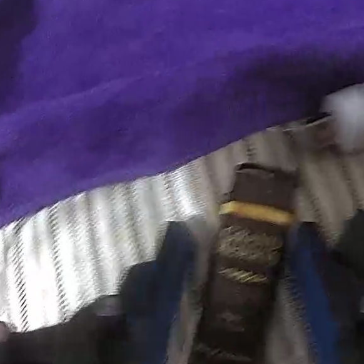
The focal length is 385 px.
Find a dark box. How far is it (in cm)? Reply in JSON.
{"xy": [240, 289], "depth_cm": 11.0}
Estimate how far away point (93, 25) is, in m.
0.178
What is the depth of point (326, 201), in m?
0.134
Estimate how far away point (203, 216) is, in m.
0.132
